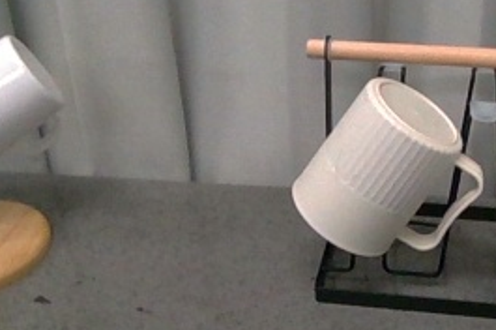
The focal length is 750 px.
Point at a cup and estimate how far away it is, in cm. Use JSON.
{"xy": [390, 149], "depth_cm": 46.5}
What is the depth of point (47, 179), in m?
0.706
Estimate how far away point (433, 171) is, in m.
0.479
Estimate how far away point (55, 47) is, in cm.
65.1
